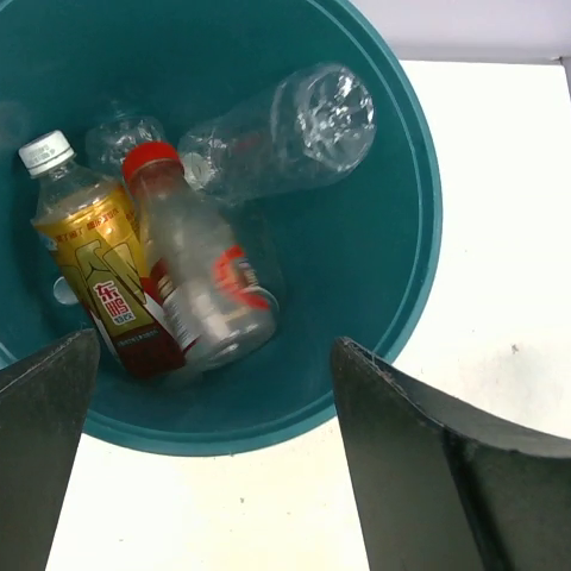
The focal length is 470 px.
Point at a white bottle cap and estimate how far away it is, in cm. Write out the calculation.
Position in the image: (48, 151)
Edges: (24, 164), (67, 141)
Apparent span = sqrt((67 - 24)**2 + (164 - 141)**2) = 49 px
Actual span ~ 3.0 cm
Depth = focal length * actual span / apparent span = 470 * 3.0 / 49 = 28.8 cm
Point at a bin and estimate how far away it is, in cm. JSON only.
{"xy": [17, 70], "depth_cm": 22.9}
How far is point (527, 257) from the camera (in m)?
0.61
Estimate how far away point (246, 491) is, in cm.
47.5
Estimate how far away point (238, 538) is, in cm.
46.9
